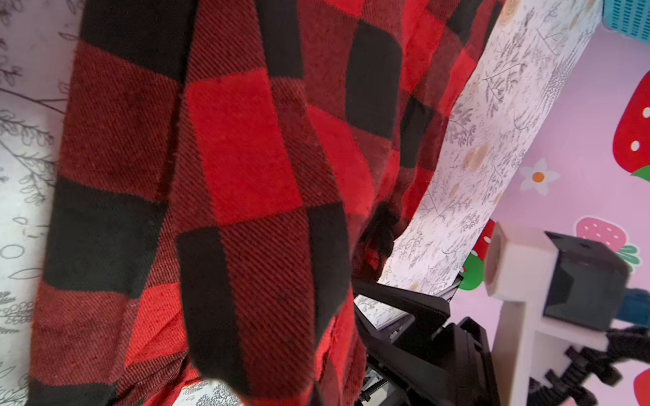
Input: Give the depth of the point at (x=551, y=124) relative to the camera.
A) 16.9 cm
B) 60.9 cm
C) 32.1 cm
Output: B
Input: Give the depth of the point at (x=628, y=235) relative to the camera.
A) 56.8 cm
B) 123.2 cm
Output: A
Input: Give the depth of the point at (x=387, y=116) relative to the camera.
A) 7.9 cm
B) 16.5 cm
Output: B
Input: Give the depth of the point at (x=61, y=126) relative to the camera.
A) 5.5 cm
B) 17.1 cm
C) 9.7 cm
D) 3.1 cm
Output: C
